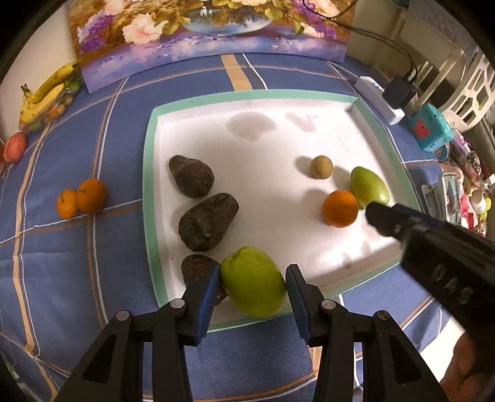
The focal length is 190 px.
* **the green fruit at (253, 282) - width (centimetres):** 3
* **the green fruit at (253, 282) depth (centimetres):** 10
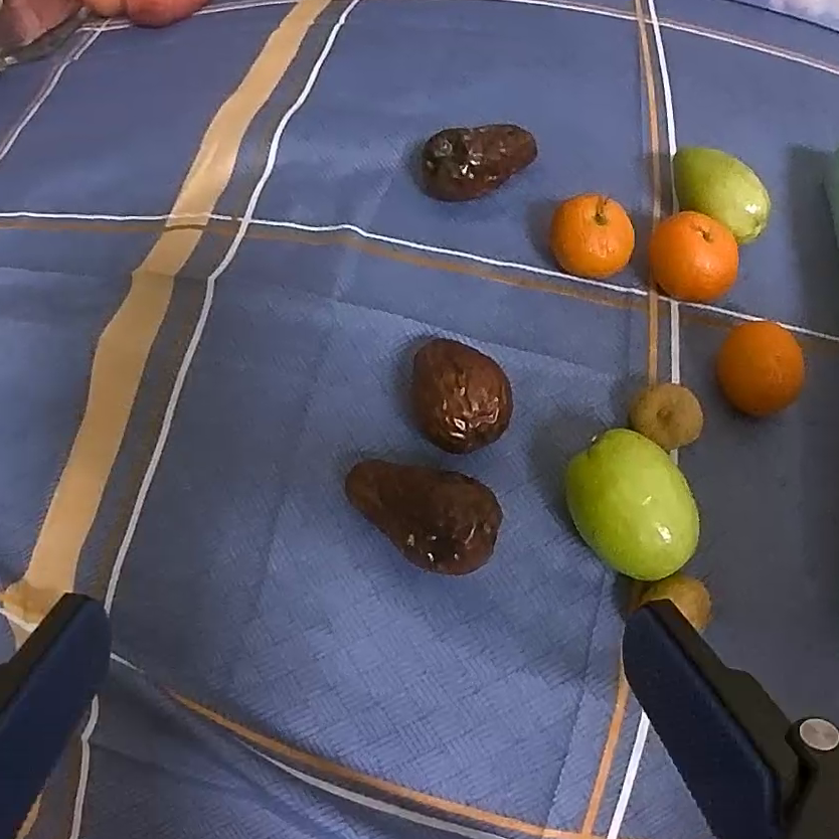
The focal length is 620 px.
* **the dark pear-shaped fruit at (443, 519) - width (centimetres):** 3
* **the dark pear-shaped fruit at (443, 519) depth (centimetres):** 19
